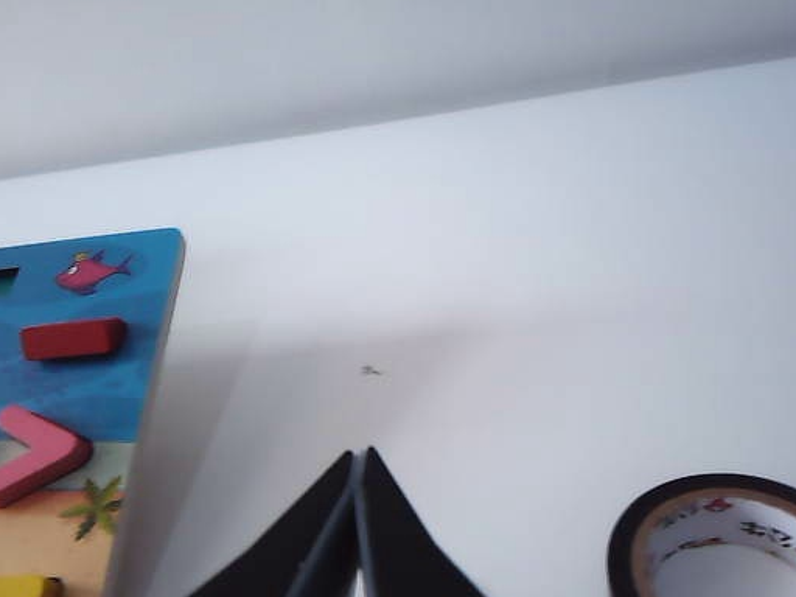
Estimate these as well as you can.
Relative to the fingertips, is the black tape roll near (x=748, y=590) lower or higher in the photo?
lower
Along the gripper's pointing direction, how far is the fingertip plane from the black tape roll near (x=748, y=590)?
1.2 inches
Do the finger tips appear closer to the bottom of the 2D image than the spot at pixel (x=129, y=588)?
no
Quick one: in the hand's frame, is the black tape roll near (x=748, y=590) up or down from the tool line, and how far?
2.3 inches down
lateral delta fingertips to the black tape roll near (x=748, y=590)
4.0 inches to the right
